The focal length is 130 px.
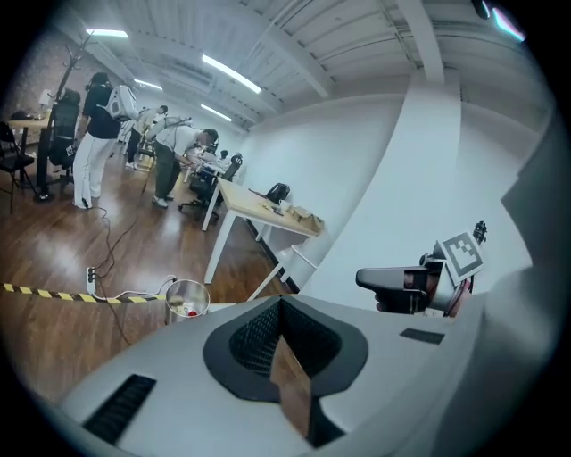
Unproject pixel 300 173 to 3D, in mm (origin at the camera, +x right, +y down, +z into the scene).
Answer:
(268, -752, 1896)

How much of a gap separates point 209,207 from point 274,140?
2264 millimetres

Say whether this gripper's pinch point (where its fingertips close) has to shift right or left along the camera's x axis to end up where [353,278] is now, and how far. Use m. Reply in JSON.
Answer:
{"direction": "right", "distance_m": 0.493}

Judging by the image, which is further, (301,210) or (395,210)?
(301,210)

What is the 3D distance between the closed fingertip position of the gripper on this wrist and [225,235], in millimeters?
885

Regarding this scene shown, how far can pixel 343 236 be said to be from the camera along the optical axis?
38.52 inches

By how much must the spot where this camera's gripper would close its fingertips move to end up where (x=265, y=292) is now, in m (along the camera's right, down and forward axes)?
(-0.178, 0.640, 1.168)

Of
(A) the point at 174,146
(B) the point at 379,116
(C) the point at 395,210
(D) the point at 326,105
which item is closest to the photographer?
(C) the point at 395,210

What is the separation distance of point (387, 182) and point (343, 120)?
131.7 centimetres

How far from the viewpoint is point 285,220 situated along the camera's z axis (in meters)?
1.191

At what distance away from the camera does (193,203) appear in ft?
6.329

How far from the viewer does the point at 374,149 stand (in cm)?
110.9

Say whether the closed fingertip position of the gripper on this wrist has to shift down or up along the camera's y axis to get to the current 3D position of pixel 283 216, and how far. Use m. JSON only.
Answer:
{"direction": "up", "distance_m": 0.131}

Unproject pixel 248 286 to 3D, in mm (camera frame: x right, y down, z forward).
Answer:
(-332, 619, 1236)

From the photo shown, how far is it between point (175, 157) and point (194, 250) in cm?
127.4

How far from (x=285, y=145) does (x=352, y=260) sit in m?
2.445

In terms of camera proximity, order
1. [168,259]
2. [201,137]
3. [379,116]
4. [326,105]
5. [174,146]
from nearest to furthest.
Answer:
[168,259] < [379,116] < [174,146] < [201,137] < [326,105]

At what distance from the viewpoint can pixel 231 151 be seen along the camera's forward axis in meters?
4.675

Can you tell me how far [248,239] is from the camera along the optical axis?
2.113 metres

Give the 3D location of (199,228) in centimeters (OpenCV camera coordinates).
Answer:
(-111.7, 6.0, 165.0)

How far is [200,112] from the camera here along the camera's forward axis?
347.1cm

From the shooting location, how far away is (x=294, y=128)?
232.3 cm

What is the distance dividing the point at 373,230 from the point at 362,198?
26.4 cm

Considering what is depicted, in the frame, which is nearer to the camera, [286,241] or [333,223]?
[333,223]

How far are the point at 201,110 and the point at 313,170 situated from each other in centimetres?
496.9

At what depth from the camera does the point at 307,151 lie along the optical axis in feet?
6.192

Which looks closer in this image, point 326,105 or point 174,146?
point 174,146
